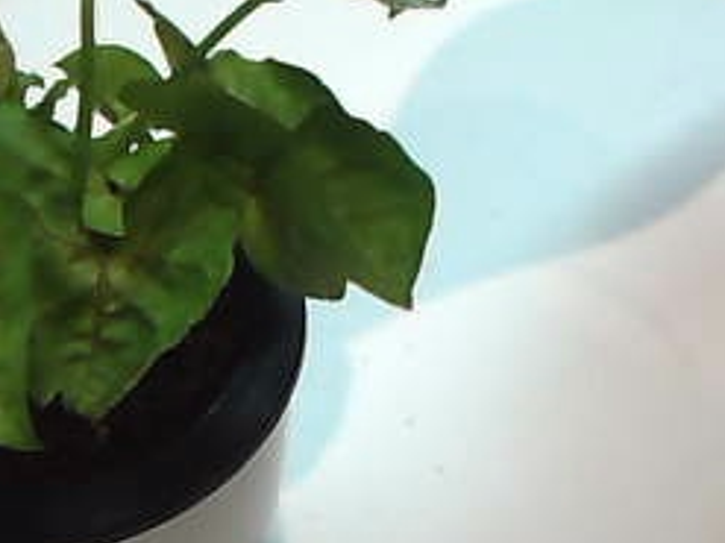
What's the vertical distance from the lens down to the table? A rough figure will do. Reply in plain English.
The camera is at 16 inches.

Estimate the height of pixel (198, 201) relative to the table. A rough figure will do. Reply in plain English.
It's 8 inches up.

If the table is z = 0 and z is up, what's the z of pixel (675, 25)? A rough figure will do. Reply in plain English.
Its height is 0 inches.

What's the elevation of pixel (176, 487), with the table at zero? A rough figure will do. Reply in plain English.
Its height is 5 inches.

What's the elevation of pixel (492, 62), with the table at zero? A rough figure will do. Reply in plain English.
It's 0 inches up.

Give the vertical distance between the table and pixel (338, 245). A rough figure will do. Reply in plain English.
It's 8 inches up.

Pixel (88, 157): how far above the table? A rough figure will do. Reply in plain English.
Its height is 8 inches.

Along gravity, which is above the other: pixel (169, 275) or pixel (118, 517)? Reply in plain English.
It's pixel (169, 275).

